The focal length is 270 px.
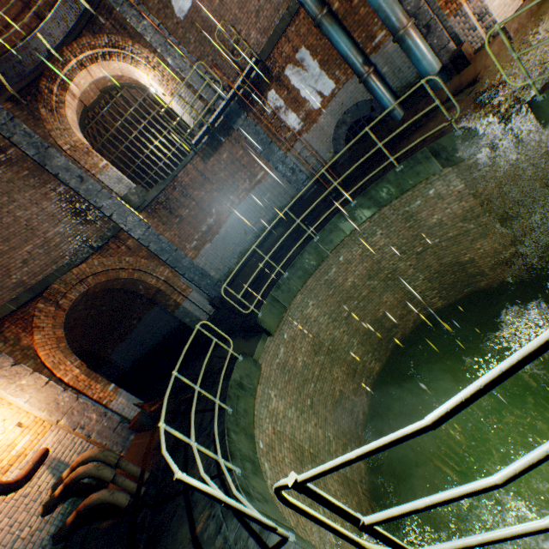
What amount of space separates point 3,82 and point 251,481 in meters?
13.1

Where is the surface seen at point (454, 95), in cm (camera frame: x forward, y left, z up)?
(687, -450, 448)

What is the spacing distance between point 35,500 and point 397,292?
1018cm

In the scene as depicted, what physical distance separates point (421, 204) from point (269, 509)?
7600 millimetres

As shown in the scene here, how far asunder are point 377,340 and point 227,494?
7.39 meters

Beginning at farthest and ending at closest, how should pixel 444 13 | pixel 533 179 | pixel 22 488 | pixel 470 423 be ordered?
pixel 470 423 > pixel 444 13 > pixel 533 179 > pixel 22 488

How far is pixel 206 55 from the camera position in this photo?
30.7 ft

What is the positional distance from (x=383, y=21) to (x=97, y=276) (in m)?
10.9

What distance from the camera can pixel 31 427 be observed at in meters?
5.76

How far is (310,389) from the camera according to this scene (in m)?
7.98

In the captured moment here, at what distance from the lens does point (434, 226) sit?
788cm

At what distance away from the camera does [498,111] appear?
557 cm

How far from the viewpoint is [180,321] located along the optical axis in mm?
12016

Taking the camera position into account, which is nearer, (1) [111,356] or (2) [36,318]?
(2) [36,318]

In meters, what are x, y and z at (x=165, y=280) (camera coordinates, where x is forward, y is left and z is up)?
(9.75, 3.88, -0.20)

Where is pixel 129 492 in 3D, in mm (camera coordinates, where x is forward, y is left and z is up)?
(5484, 2888, -4362)

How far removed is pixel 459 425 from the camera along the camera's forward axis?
1091 cm

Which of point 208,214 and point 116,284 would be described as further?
point 208,214

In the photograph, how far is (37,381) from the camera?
623cm

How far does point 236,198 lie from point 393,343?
317 inches

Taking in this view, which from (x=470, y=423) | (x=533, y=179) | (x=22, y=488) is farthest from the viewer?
(x=470, y=423)

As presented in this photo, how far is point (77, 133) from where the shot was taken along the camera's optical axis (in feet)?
31.4

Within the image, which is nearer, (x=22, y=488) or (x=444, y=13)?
(x=22, y=488)
